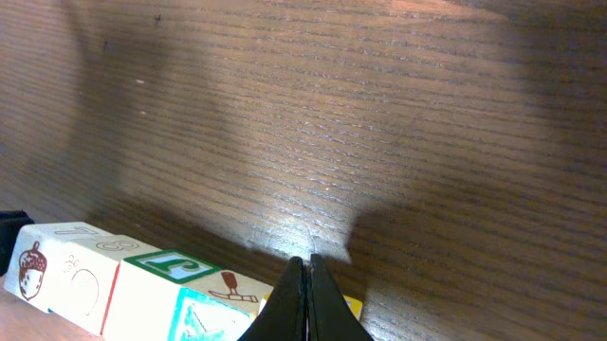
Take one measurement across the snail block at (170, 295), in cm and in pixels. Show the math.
Physical size ≈ 5.6 cm
Opposite edges: (113, 295), (262, 295)
Apparent size = 262 - 113 = 149 px
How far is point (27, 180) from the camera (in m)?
0.18
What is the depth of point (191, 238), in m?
0.14
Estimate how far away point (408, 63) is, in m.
0.12
